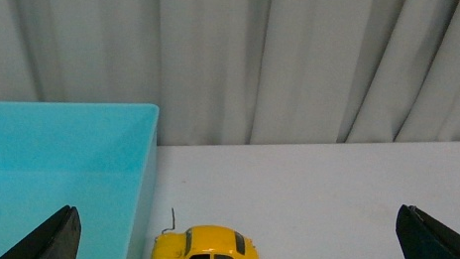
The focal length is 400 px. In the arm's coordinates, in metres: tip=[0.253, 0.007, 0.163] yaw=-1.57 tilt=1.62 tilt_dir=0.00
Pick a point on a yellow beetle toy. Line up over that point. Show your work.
Yellow beetle toy: pixel (205, 251)
Going straight down, the gripper lands: below the picture
Gap right in the picture: about 0.005 m
Gap up in the picture: about 0.190 m
Picture right, in the arm's axes = (cos(yaw), sin(yaw)) = (cos(-1.57), sin(-1.57)) = (0.001, -1.000)
Picture up, in the arm's axes = (-sin(yaw), cos(yaw)) = (1.000, 0.001)
Move = gap right * picture right + gap up * picture up = 0.005 * (0.001, -1.000) + 0.190 * (1.000, 0.001) = (0.190, -0.005) m
Goal = tip + move = (0.253, 0.007) + (0.190, -0.005) = (0.443, 0.002) m
Length of the move = sqrt(0.190^2 + (-0.005)^2) = 0.190 m
Lined up already (within 0.02 m)? 0.190 >= 0.02, so no
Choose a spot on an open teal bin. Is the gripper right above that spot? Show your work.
Open teal bin: pixel (139, 200)
Going straight down, the gripper lands: below the picture
Gap right in the picture: about -0.053 m
Gap up in the picture: about 0.186 m
Picture right, in the arm's axes = (cos(yaw), sin(yaw)) = (cos(-1.57), sin(-1.57)) = (0.001, -1.000)
Picture up, in the arm's axes = (-sin(yaw), cos(yaw)) = (1.000, 0.001)
Move = gap right * picture right + gap up * picture up = -0.053 * (0.001, -1.000) + 0.186 * (1.000, 0.001) = (0.186, 0.053) m
Goal = tip + move = (0.253, 0.007) + (0.186, 0.053) = (0.439, 0.060) m
Length of the move = sqrt(0.186^2 + 0.053^2) = 0.193 m
Lined up (within 0.02 m)? 0.193 >= 0.02, so no
